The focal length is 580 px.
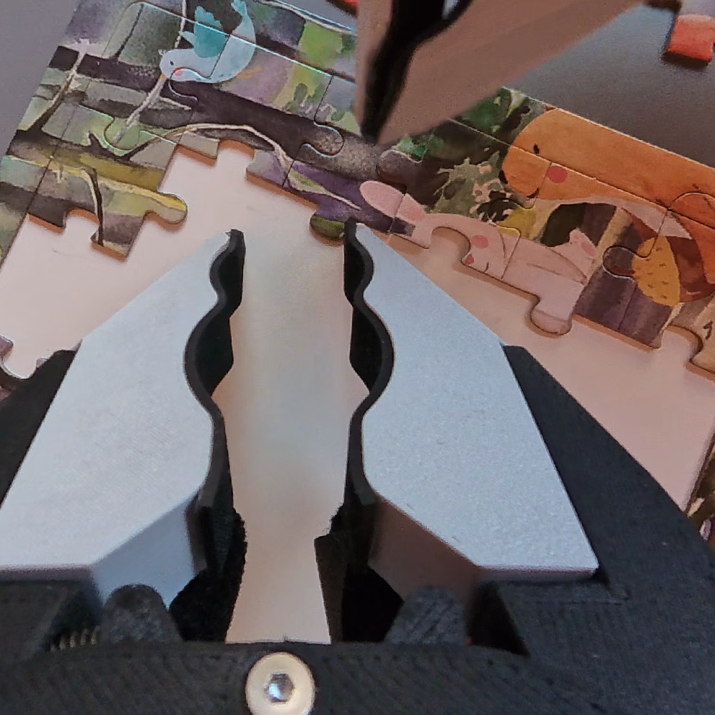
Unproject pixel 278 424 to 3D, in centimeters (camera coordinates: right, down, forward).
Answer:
(-2.2, 1.6, 15.3)

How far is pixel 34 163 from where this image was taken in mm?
147

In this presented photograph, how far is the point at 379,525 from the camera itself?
0.244 feet

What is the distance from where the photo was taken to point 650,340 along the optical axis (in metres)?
0.156

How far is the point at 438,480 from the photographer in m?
0.077

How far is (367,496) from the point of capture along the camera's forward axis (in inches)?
2.94

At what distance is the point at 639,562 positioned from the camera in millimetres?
71

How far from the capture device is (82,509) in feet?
0.228

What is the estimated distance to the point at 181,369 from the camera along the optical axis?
0.089 metres

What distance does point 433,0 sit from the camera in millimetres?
102
